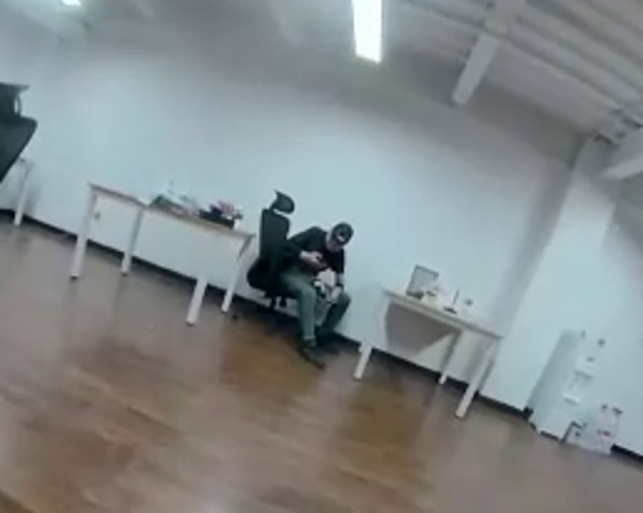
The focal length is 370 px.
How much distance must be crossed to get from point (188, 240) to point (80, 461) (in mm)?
3041

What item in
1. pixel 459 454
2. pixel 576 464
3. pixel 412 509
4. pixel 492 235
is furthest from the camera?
pixel 492 235

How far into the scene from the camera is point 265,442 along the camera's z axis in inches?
55.40

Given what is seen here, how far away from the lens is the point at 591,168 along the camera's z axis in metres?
3.14

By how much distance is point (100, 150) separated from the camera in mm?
3986

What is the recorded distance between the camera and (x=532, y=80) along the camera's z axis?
301.4 centimetres

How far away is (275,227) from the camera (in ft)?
10.70

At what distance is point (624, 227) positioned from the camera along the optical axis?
126.71 inches

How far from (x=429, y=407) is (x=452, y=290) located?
129.1cm

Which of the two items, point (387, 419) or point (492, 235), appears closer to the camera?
point (387, 419)

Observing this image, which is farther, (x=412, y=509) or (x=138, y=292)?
(x=138, y=292)

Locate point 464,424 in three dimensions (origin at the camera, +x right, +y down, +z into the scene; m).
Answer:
(1.043, 1.196, 2.428)

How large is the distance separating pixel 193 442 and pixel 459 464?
1.40m

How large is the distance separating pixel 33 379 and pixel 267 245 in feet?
7.00

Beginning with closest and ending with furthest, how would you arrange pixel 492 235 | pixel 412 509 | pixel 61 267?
pixel 412 509, pixel 61 267, pixel 492 235

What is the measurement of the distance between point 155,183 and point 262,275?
5.415 ft

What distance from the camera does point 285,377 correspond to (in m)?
2.22

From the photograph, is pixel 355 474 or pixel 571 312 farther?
pixel 571 312

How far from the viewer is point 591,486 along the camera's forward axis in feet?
6.26

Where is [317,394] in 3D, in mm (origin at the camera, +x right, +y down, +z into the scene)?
(-34, 796, 2104)

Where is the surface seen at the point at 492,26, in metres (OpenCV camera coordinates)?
(1.032, -1.556, 2.274)

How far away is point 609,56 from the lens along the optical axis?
2192 mm

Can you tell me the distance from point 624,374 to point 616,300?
2.727ft
